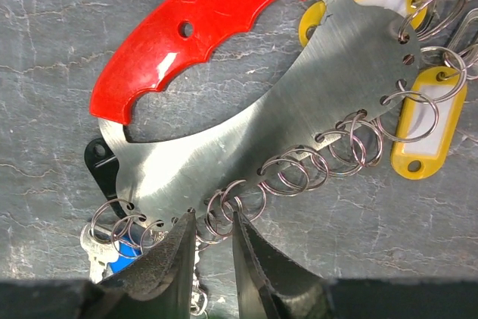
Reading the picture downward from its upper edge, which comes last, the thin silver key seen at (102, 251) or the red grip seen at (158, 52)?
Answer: the thin silver key
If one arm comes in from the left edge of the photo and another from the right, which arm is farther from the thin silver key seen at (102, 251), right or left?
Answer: right
